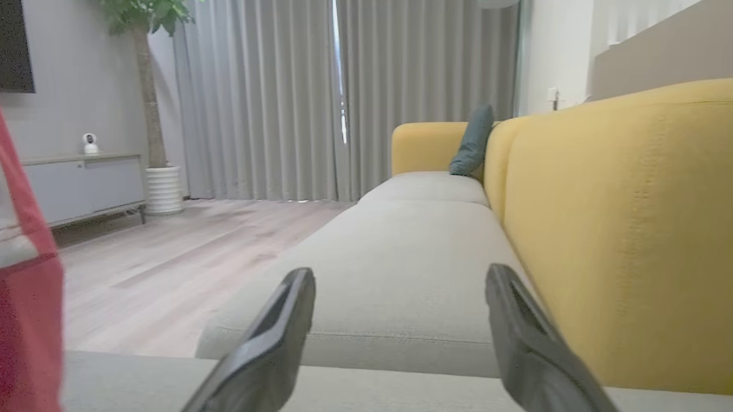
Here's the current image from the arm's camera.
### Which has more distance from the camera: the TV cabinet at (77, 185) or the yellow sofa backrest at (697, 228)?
the TV cabinet

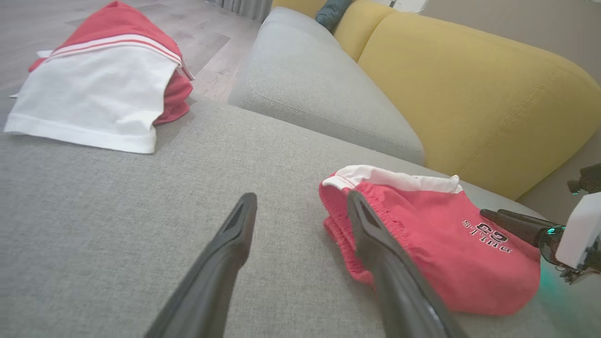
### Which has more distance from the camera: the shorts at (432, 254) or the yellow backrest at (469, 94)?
the yellow backrest

